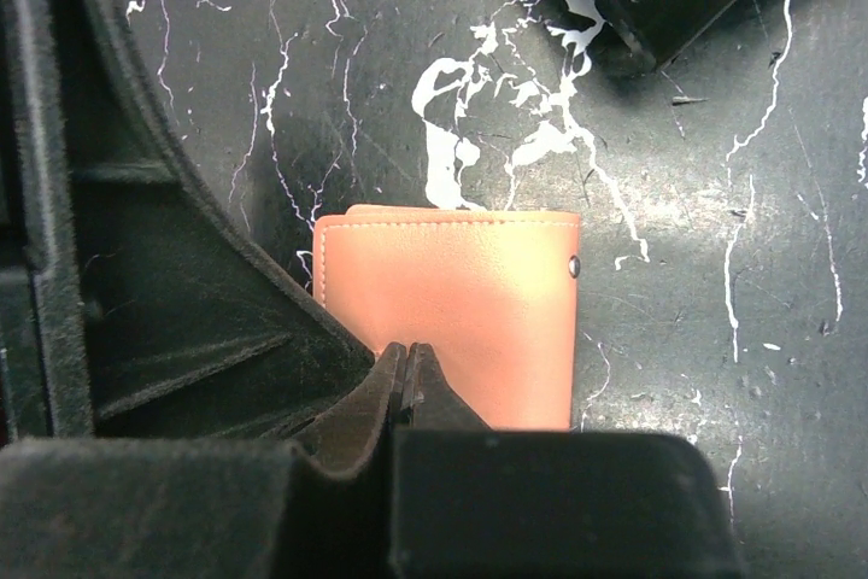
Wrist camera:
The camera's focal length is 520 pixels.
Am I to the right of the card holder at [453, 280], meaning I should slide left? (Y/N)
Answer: N
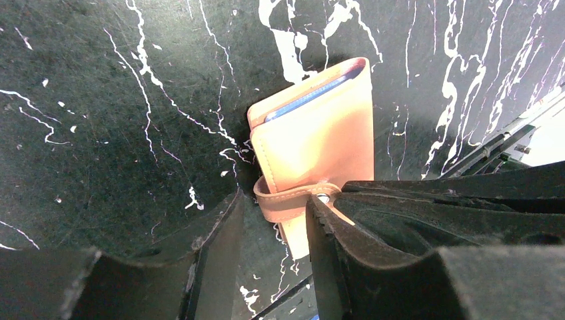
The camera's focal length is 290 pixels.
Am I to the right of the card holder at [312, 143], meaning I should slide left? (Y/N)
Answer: N
